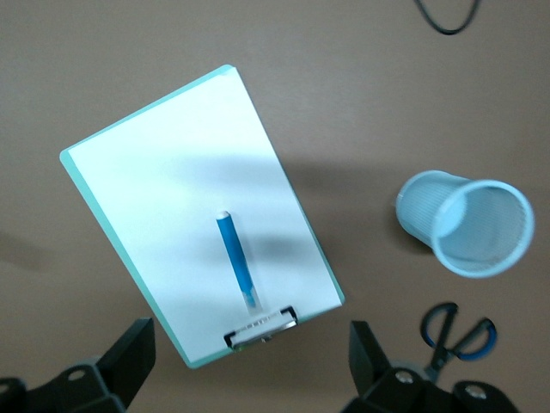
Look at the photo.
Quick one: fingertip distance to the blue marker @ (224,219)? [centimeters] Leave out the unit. 22.3
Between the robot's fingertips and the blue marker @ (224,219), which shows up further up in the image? the blue marker @ (224,219)
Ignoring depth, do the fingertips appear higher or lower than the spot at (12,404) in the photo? higher
